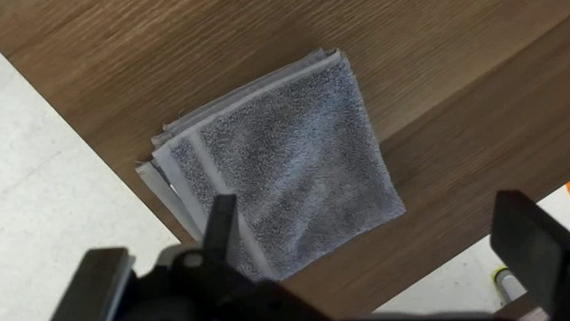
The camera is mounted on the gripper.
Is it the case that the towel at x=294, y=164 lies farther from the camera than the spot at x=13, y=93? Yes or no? No.
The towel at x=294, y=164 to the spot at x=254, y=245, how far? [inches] Best guess: 3.2 inches.
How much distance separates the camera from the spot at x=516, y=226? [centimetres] That's 14.6 centimetres.
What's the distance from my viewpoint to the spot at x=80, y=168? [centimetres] About 112.9 centimetres from the camera.
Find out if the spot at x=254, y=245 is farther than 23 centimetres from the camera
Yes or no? Yes.
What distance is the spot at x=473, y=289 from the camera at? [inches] It's 52.1 inches away.
